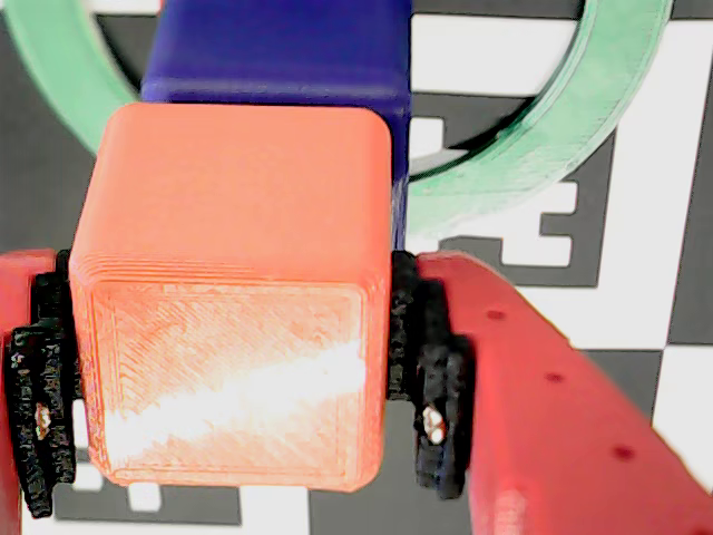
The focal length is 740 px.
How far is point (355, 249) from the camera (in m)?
0.105
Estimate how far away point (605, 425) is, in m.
0.086
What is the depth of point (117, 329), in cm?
10.3
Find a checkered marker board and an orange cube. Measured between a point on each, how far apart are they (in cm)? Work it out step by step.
Checkered marker board: at (607, 251), depth ≈ 22.1 cm
Orange cube: at (231, 268), depth ≈ 10.2 cm
Gap across the image ≈ 9.0 cm
Depth gap = 22.1 − 10.2 = 11.9 cm
Total distance = √(gap across the image² + depth gap²) = √(9.0² + 11.9²) = 14.9 cm
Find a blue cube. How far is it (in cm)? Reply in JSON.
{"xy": [308, 52], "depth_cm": 13.3}
